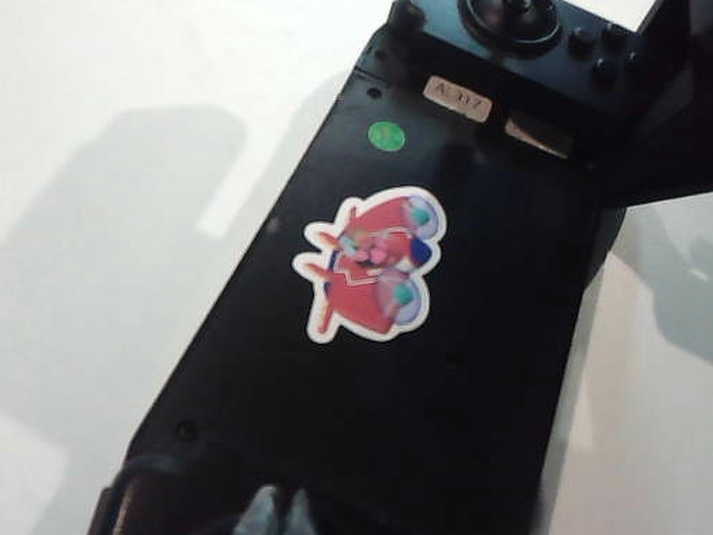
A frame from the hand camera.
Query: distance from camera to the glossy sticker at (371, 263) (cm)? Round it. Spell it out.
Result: fifteen centimetres
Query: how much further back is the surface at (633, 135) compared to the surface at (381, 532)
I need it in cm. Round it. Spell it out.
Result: six centimetres
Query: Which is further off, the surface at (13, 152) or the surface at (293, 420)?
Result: the surface at (13, 152)
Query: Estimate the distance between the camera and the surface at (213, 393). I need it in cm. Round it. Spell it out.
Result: thirteen centimetres
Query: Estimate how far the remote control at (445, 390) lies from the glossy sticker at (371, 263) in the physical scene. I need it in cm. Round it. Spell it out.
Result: three centimetres
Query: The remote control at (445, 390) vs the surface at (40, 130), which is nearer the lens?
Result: the remote control at (445, 390)
